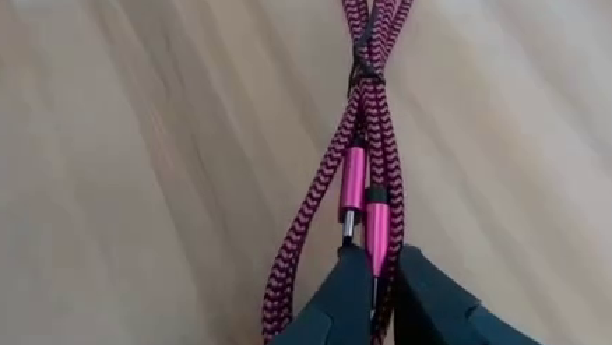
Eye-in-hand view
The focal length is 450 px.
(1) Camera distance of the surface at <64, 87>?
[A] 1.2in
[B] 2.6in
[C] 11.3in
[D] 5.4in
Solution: [D] 5.4in
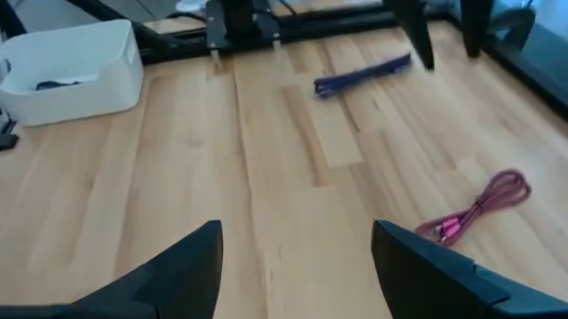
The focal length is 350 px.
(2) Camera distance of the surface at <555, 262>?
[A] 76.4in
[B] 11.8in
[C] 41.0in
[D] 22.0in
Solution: [B] 11.8in
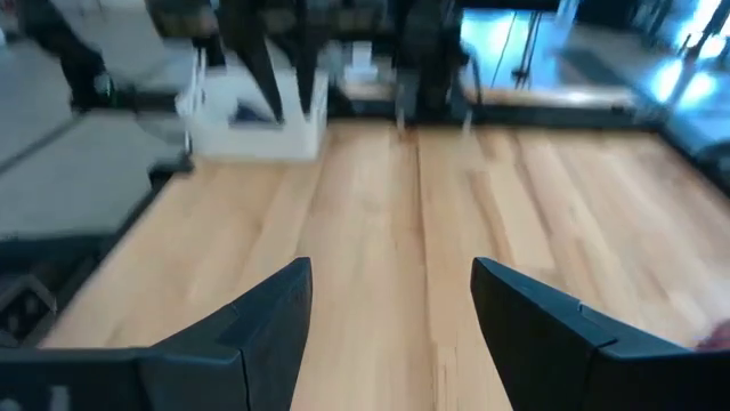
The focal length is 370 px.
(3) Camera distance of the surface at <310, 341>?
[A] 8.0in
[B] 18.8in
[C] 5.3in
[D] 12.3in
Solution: [D] 12.3in
